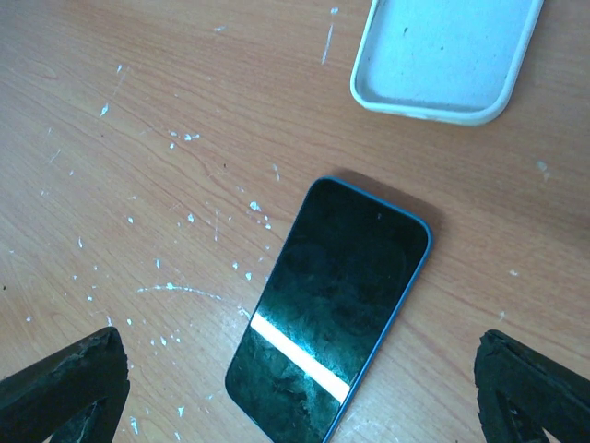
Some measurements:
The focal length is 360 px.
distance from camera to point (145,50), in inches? 11.7
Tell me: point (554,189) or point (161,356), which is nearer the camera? point (554,189)
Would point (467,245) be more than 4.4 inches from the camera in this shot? yes
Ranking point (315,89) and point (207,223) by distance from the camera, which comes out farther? point (207,223)
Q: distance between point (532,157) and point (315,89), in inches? 4.6
